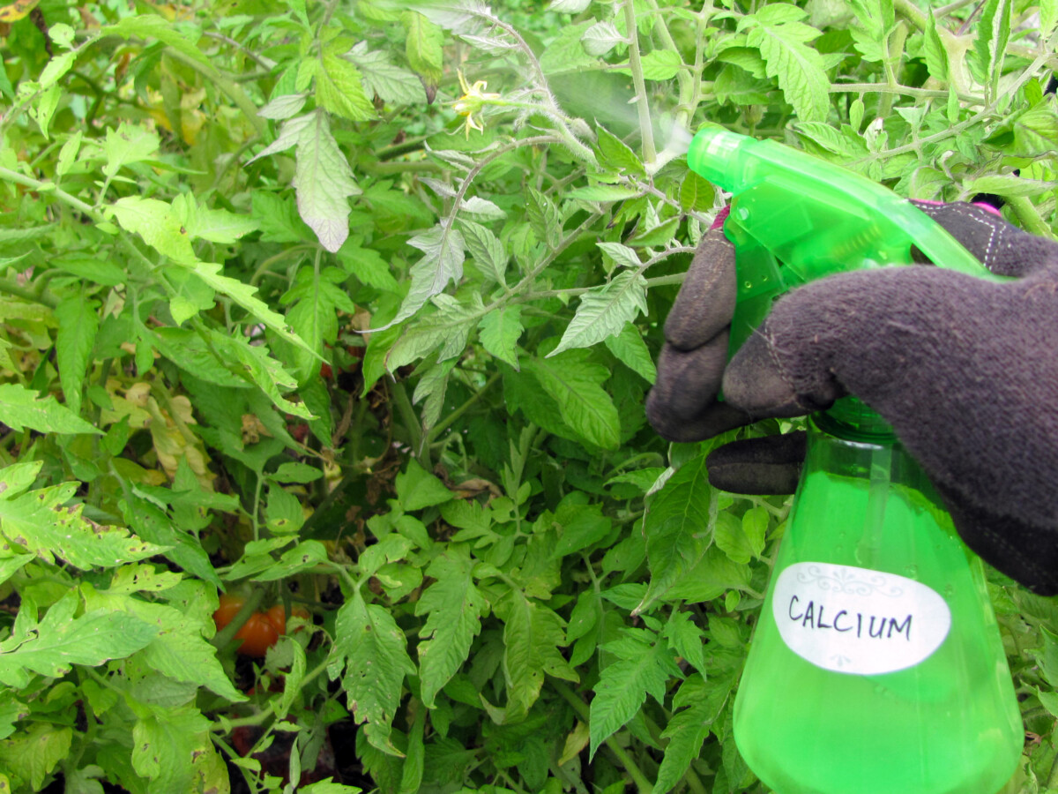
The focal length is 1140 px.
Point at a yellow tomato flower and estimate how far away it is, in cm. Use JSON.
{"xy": [472, 102], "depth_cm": 41.5}
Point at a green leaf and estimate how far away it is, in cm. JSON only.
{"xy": [370, 667], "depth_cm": 53.7}
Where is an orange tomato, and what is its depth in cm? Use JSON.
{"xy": [253, 626], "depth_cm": 69.2}
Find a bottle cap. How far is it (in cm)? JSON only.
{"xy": [855, 422], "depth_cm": 38.4}
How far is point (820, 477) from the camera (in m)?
0.404
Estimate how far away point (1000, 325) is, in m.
0.336
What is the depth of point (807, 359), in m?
0.349
